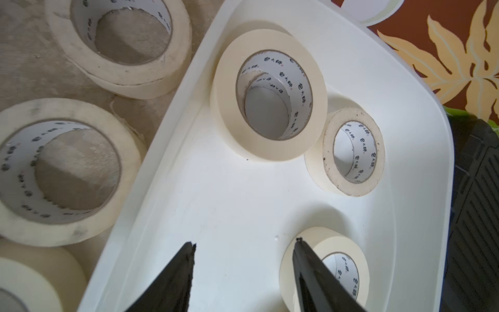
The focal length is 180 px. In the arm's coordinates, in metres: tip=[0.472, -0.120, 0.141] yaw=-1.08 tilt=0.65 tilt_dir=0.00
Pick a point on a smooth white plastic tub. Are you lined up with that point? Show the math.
Smooth white plastic tub: at (210, 198)
Spot straight below the gripper: (213, 207)
Offset right in the image: about -0.003 m
Offset up in the image: about 0.011 m
Image right, in the arm's axes = (cos(yaw), sin(yaw)) = (cos(-1.08), sin(-1.08)) = (0.471, -0.882)
Image up, in the arm's axes = (-sin(yaw), cos(yaw)) = (0.882, 0.471)
Move = offset right * image right + offset up * image up = -0.003 * (0.471, -0.882) + 0.011 * (0.882, 0.471) = (0.008, 0.008) m
Target = tip + move = (0.472, -0.120) + (0.008, 0.008) = (0.480, -0.112) m
Length of the move = sqrt(0.008^2 + 0.008^2) = 0.011 m
Lined up (within 0.02 m)? 0.011 < 0.02, so yes
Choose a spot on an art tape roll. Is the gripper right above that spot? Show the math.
Art tape roll: at (266, 61)
Spot straight below the gripper: (213, 207)
Offset right in the image: about 0.042 m
Offset up in the image: about 0.146 m
Image right, in the arm's axes = (cos(yaw), sin(yaw)) = (cos(-1.08), sin(-1.08)) = (0.471, -0.882)
Image up, in the arm's axes = (-sin(yaw), cos(yaw)) = (0.882, 0.471)
Move = offset right * image right + offset up * image up = 0.042 * (0.471, -0.882) + 0.146 * (0.882, 0.471) = (0.149, 0.032) m
Target = tip + move = (0.472, -0.120) + (0.149, 0.032) = (0.621, -0.088) m
Length of the move = sqrt(0.149^2 + 0.032^2) = 0.152 m
Lined up (within 0.02 m)? 0.152 >= 0.02, so no
